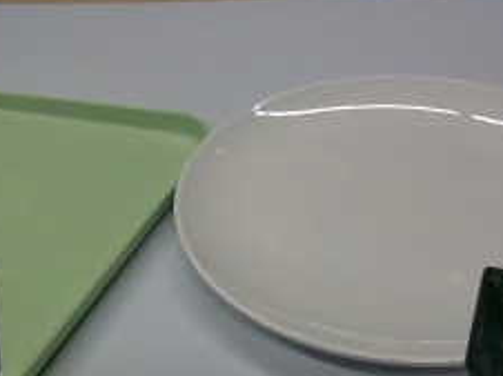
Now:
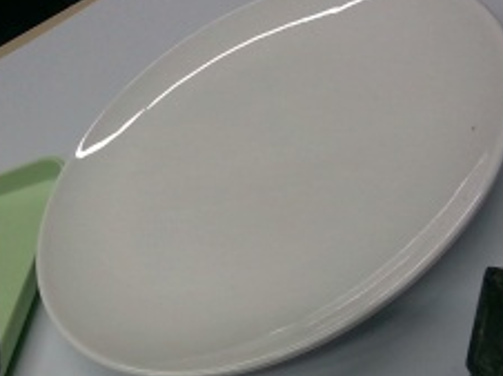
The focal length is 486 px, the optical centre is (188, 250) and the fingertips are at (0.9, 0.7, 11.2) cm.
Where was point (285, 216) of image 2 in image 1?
[412, 257]
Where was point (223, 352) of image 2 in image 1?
[329, 329]
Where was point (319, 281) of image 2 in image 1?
[432, 318]
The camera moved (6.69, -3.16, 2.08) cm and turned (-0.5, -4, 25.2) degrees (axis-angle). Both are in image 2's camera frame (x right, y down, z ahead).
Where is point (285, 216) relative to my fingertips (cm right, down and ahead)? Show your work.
Same point in image 1: (412, 257)
Lens distortion: small
Corrected for the turn = (412, 257) rotated by (0.5, 4, -25.2) degrees = (434, 146)
Disparity in x = 434 − 285 = 149 px
Pixels from centre = 434 − 188 = 246 px
Depth = (focal length × move right − pixels from centre × move ahead) ÷ disparity = (486 × 6.69 − 246 × 2.08) ÷ 149 = (3251.34 − 511.68) ÷ 149 = 2739.66 ÷ 149 = 18.4 cm
Right of the camera = (x − centre x) × depth ÷ focal length = (285 − 188) × 18.4 ÷ 486 = 3.7 cm
Down from the camera = (y − centre y) × depth ÷ focal length = (216 − 250) × 18.4 ÷ 486 = -1.3 cm
From the fingertips = (right, down, depth) − fingertips = (3.7, -1.3, 18.4) − (0.9, 0.7, 11.2) = (2.8, -2.0, 7.2) cm
Between the fingers? no
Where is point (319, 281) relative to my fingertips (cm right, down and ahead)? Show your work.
Same point in image 1: (432, 318)
Lens distortion: small
Corrected for the turn = (432, 318) rotated by (0.5, 4, -25.2) degrees = (480, 194)
Disparity in x = 480 − 319 = 161 px
Pixels from centre = 480 − 188 = 292 px
Depth = (focal length × move right − pixels from centre × move ahead) ÷ disparity = (486 × 6.69 − 292 × 2.08) ÷ 161 = (3251.34 − 607.36) ÷ 161 = 2643.98 ÷ 161 = 16.4 cm
Right of the camera = (x − centre x) × depth ÷ focal length = (319 − 188) × 16.4 ÷ 486 = 4.4 cm
Down from the camera = (y − centre y) × depth ÷ focal length = (281 − 250) × 16.4 ÷ 486 = 1.0 cm
From the fingertips = (right, down, depth) − fingertips = (4.4, 1.0, 16.4) − (0.9, 0.7, 11.2) = (3.5, 0.3, 5.2) cm
Between the fingers? no
